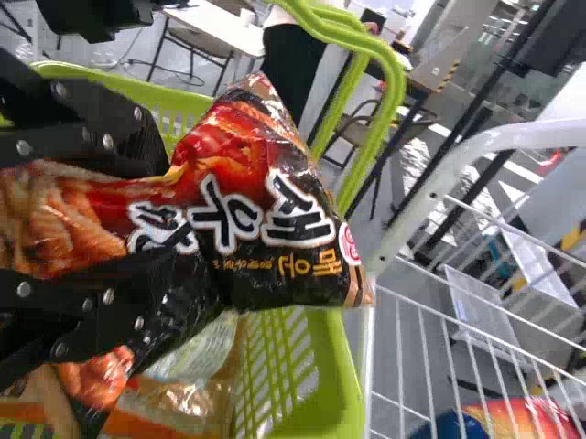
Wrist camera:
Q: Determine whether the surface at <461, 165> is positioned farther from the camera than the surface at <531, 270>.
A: No
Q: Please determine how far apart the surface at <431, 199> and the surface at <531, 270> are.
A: Approximately 1.615 m
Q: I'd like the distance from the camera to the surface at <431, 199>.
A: Approximately 0.284 m
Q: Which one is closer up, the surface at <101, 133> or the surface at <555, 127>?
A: The surface at <101, 133>
